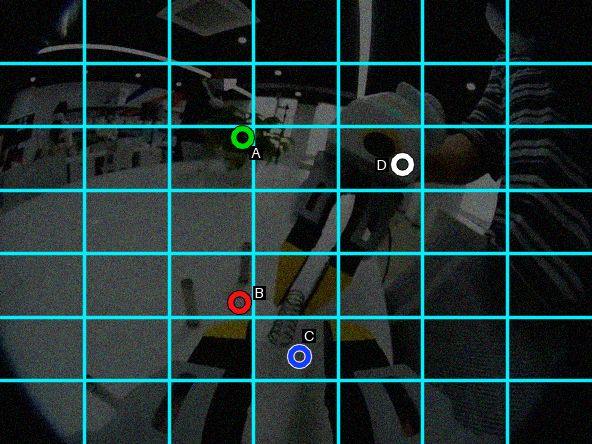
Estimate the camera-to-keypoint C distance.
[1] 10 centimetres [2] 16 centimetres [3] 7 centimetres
2

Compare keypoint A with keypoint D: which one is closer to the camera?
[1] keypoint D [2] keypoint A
1

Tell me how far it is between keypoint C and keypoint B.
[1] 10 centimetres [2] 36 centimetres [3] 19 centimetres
1

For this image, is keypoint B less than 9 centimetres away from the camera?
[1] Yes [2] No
2

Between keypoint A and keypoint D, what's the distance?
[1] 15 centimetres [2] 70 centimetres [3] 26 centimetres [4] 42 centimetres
2

